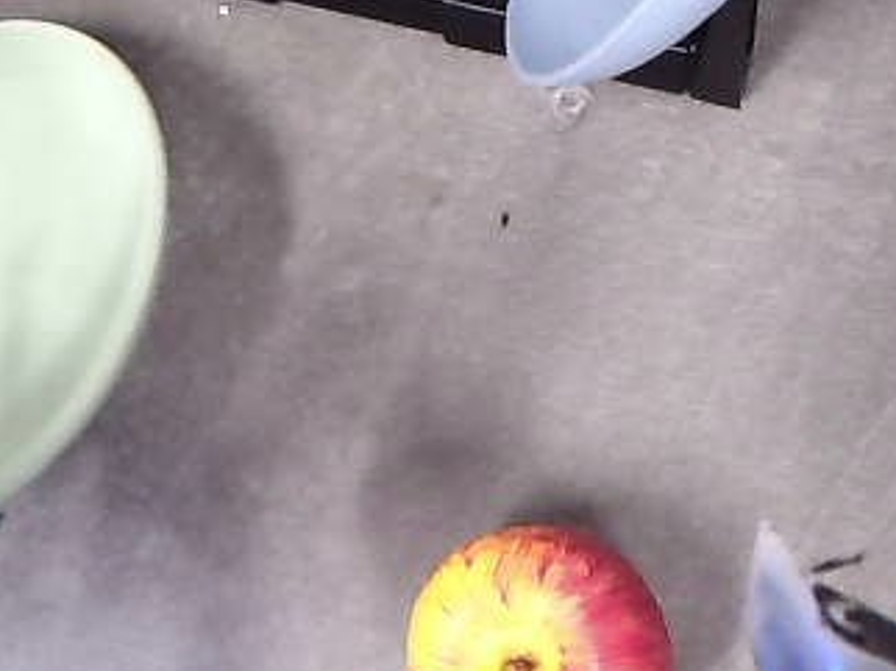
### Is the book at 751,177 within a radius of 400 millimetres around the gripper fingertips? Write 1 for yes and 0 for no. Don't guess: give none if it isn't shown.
none

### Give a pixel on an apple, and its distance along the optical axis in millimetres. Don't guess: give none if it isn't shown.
538,661, 326 millimetres

